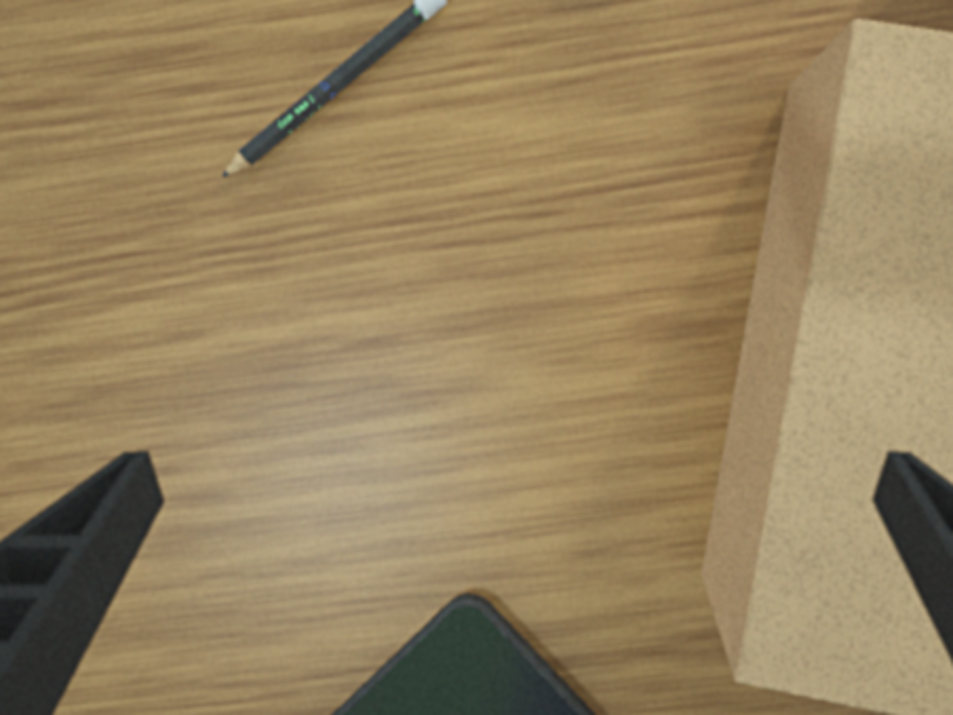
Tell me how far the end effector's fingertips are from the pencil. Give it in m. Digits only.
0.205
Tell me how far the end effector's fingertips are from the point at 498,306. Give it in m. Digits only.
0.169
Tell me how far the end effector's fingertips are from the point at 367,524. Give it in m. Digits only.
0.194
